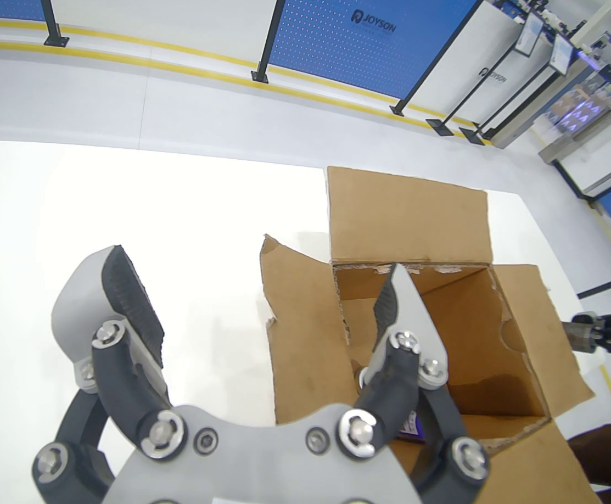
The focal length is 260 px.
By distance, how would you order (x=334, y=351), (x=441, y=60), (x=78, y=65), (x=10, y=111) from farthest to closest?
(x=441, y=60)
(x=78, y=65)
(x=10, y=111)
(x=334, y=351)

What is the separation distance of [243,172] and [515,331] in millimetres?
537

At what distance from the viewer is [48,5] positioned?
131.7cm

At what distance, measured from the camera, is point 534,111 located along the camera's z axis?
3.018 metres

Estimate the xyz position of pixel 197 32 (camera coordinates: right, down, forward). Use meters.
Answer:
(-0.773, -1.612, 1.784)

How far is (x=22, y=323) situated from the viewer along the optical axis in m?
0.275

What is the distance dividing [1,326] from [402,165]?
256.0 cm

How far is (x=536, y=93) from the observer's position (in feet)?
9.649

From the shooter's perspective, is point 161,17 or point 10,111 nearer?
point 10,111

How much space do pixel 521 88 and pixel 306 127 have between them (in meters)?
2.507

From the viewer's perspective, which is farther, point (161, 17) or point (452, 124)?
point (452, 124)

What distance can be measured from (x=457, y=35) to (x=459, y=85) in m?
0.559

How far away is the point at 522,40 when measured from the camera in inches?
88.47

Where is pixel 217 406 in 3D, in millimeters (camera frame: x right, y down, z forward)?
(-118, 209, 335)

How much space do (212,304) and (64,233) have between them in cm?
24.8

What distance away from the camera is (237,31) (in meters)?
1.849

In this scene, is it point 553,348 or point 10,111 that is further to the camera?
point 10,111

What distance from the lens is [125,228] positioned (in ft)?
1.261

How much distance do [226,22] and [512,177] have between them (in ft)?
10.991

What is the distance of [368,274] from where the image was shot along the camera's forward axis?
378mm

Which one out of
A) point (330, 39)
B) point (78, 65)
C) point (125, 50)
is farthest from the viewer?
point (330, 39)

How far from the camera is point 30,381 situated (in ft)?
0.837

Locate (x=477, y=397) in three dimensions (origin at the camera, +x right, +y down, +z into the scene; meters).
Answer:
(0.288, 0.243, 0.452)
